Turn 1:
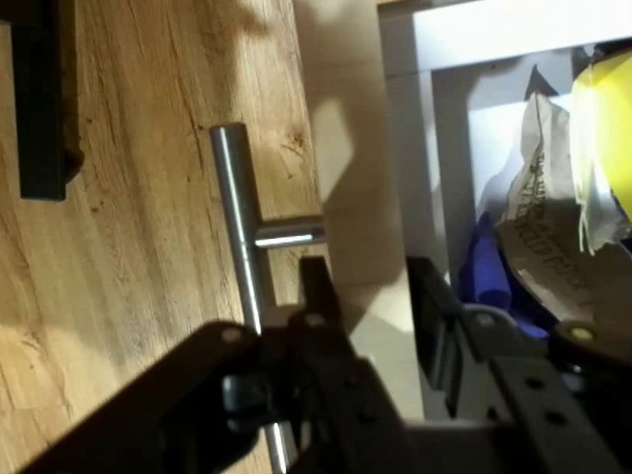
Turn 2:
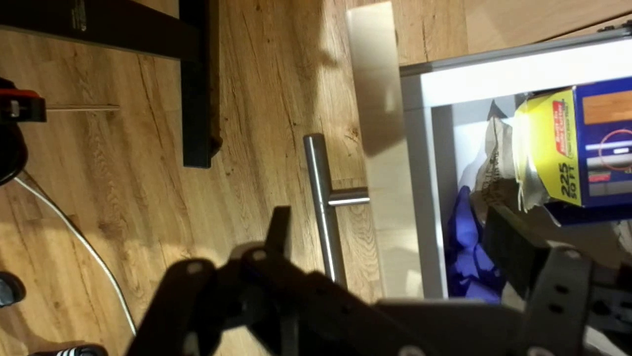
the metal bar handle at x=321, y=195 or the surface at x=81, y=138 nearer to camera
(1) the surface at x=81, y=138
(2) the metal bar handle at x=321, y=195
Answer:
2
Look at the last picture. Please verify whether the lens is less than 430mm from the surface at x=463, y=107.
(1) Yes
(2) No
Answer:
1
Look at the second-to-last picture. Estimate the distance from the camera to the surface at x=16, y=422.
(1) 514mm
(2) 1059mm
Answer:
2
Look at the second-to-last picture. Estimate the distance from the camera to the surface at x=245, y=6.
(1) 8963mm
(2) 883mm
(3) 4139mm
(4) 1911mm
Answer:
2
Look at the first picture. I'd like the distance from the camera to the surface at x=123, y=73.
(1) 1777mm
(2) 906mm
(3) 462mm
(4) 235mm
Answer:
2
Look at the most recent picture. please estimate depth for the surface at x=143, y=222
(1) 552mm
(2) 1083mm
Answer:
2
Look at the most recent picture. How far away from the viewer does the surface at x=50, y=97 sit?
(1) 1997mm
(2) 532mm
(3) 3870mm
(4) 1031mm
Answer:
4
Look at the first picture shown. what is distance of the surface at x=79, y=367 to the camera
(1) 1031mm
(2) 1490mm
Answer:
1
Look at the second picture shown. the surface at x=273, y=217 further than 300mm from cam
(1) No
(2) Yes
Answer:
1
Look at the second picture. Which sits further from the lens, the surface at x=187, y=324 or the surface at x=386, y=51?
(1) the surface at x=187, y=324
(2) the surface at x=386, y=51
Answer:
2
